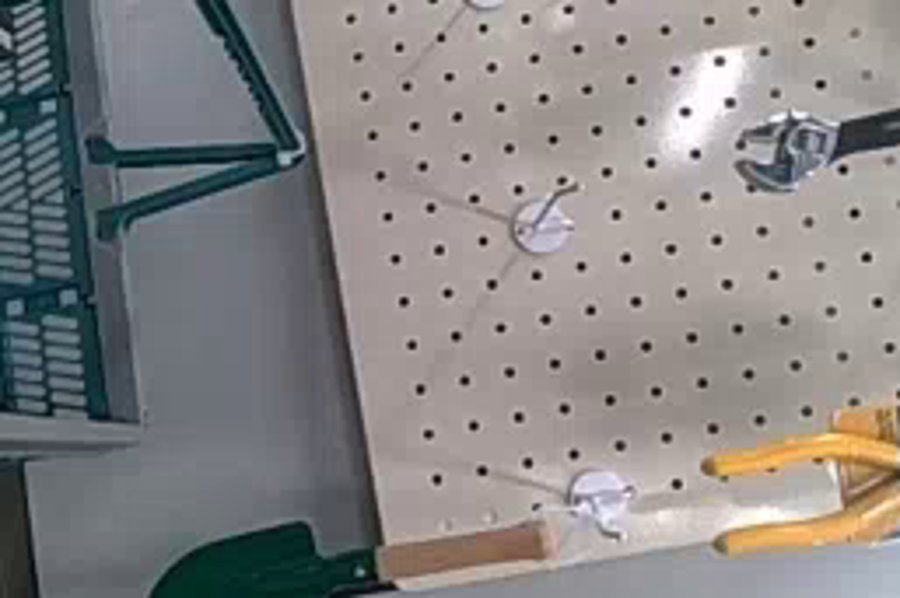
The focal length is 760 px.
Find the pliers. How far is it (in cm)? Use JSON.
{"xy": [891, 484], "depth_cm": 37.3}
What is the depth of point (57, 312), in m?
0.427
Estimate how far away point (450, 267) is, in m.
0.496
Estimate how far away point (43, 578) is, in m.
0.540
